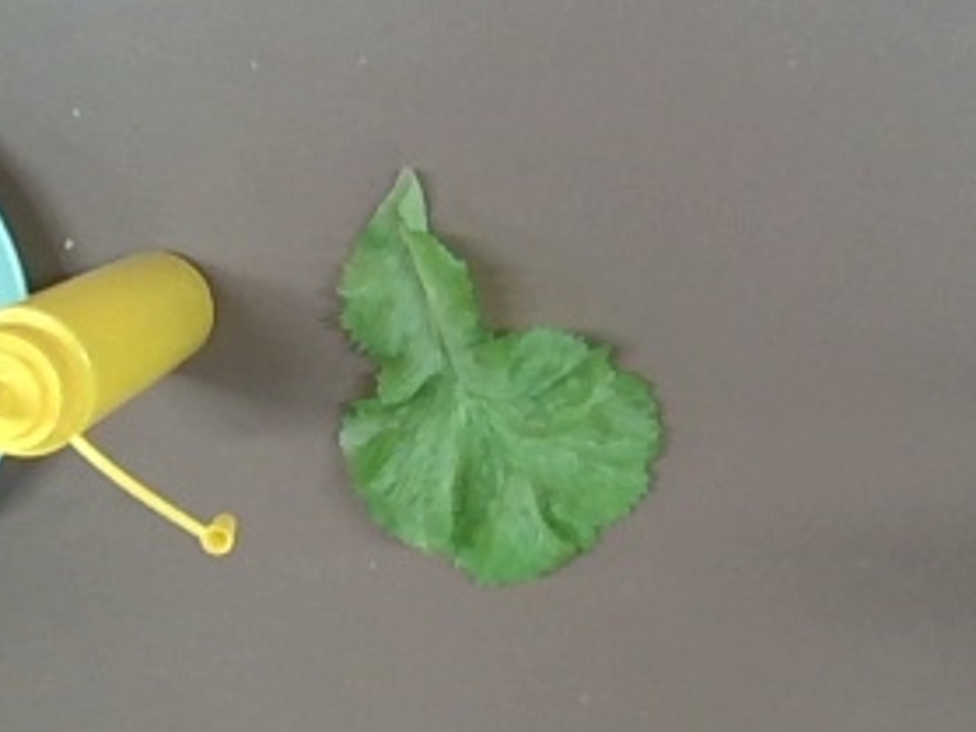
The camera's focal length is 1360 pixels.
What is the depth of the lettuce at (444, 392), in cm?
55.5
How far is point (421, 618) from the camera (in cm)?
57.8
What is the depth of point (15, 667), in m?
0.59
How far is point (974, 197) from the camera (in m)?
0.53
